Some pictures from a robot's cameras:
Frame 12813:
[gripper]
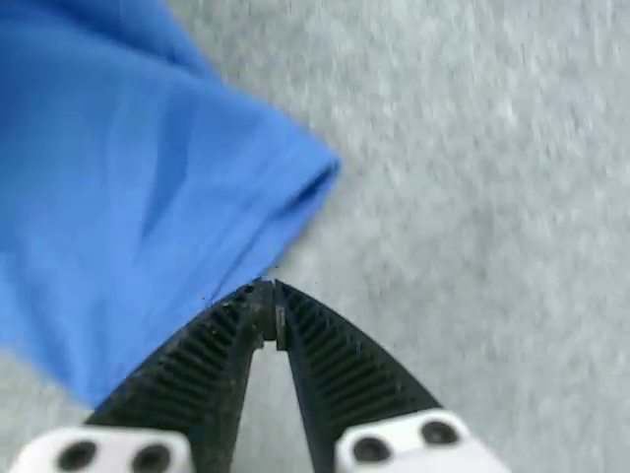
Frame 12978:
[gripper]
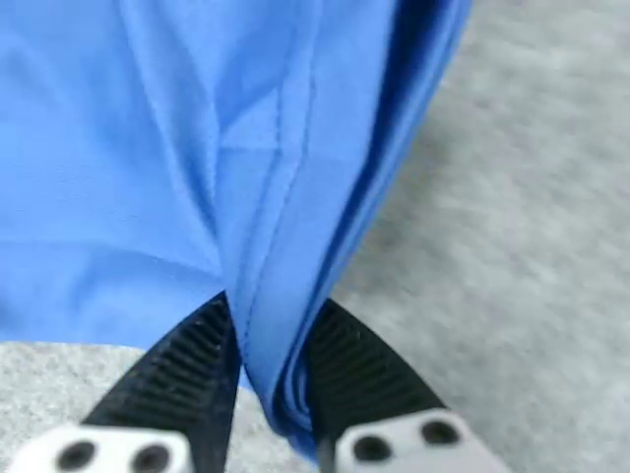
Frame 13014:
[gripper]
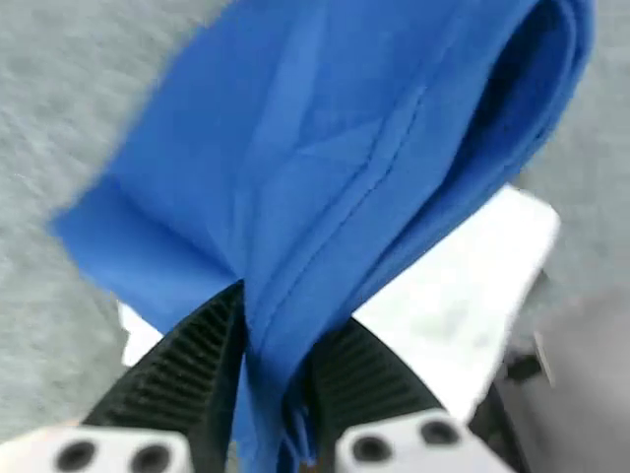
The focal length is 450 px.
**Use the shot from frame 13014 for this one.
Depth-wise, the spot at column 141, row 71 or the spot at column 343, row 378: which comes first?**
The spot at column 343, row 378.

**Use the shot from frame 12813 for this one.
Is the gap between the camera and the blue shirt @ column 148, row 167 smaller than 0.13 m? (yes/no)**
No.

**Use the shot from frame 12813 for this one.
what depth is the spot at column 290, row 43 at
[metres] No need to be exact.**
0.20 m.

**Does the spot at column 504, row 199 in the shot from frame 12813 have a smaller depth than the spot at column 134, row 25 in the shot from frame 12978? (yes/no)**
No.

